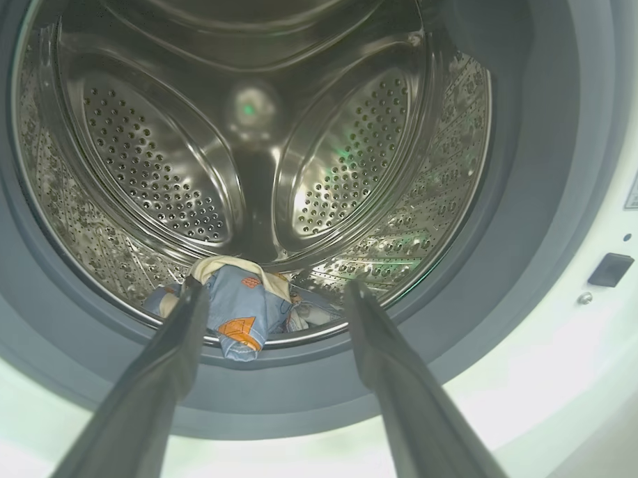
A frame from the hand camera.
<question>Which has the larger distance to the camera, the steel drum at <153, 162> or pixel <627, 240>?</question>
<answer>The steel drum at <153, 162>.</answer>
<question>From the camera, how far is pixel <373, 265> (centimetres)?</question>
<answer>50 cm.</answer>
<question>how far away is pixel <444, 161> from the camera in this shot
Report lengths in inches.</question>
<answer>18 in.</answer>
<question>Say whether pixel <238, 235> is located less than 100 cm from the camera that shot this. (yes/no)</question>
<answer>Yes.</answer>
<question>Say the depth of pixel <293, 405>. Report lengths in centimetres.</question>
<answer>23 cm.</answer>
